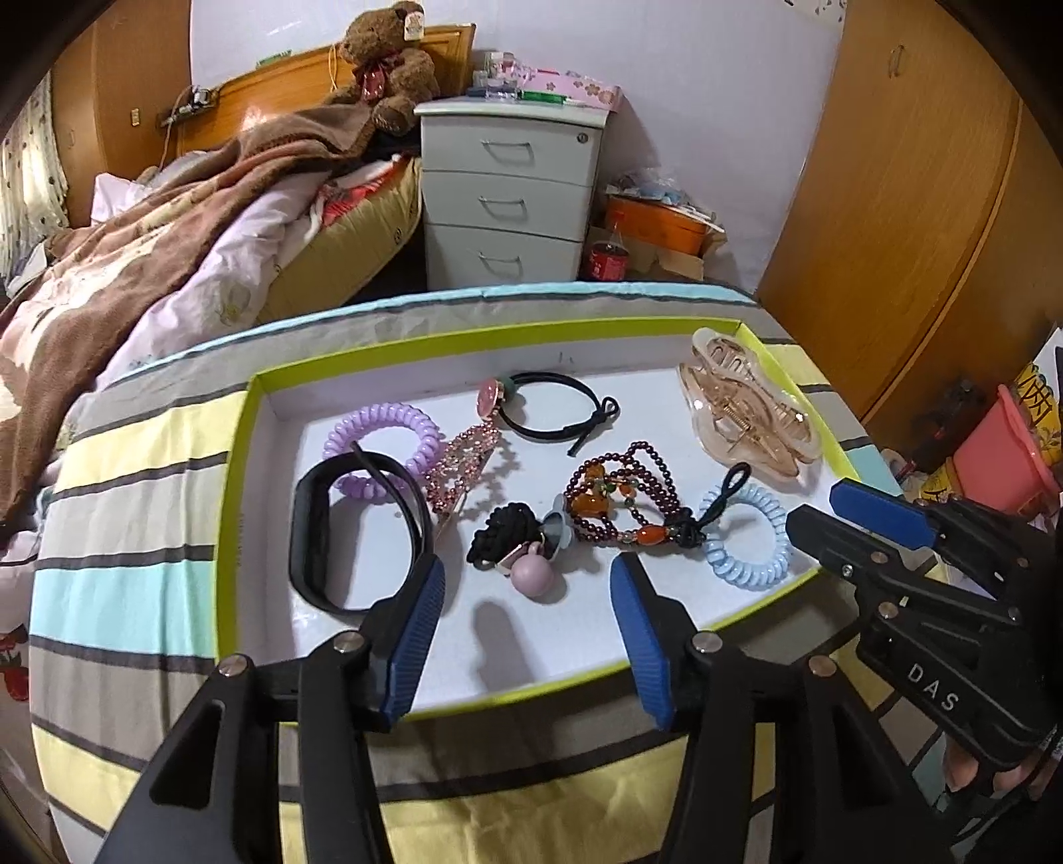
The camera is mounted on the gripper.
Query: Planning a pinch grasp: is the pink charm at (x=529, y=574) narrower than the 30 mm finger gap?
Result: Yes
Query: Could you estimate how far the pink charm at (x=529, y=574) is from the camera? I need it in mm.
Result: Roughly 140 mm
